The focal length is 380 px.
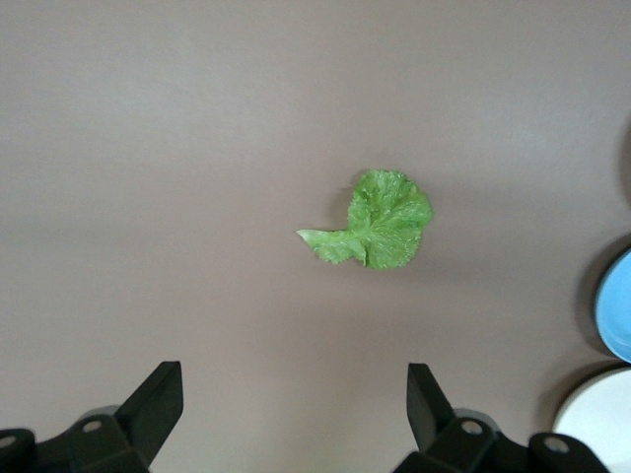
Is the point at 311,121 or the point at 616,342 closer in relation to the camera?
the point at 311,121

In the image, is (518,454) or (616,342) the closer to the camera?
(518,454)

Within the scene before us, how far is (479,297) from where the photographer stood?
53.2 centimetres

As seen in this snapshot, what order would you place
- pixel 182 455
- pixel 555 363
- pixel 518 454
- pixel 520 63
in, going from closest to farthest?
pixel 518 454 < pixel 520 63 < pixel 555 363 < pixel 182 455

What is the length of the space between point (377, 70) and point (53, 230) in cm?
46.3

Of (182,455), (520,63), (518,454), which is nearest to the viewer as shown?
(518,454)

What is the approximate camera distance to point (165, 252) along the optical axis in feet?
1.67

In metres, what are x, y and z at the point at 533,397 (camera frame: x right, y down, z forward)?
(0.326, 0.238, 0.574)

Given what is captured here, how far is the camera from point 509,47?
1.479 ft

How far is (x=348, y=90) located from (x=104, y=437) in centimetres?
44.0

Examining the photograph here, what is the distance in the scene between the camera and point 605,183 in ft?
1.62

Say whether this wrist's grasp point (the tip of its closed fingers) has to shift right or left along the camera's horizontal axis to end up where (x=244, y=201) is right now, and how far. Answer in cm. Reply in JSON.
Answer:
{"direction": "left", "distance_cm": 8.6}

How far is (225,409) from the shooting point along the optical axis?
1.883 feet

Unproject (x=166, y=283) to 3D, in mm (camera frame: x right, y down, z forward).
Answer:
(-208, 58, 521)

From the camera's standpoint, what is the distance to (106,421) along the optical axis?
0.11 meters

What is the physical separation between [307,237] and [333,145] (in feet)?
0.40

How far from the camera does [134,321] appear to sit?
535 mm

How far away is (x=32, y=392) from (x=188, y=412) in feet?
0.76

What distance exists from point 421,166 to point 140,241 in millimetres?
380

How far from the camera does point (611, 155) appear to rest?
48.3 cm

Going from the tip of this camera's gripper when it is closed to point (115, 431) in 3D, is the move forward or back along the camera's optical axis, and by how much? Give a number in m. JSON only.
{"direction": "back", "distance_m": 0.062}

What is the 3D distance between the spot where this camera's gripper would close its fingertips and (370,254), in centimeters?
35.2

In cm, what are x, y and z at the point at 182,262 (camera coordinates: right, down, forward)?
(-18.3, 2.9, 51.4)

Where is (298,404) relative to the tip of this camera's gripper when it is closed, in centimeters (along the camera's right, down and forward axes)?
(-2.0, 18.4, 40.8)

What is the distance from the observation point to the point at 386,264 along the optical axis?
0.50 meters

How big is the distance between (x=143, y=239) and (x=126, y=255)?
3.3cm

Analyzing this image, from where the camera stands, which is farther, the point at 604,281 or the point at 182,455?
the point at 182,455
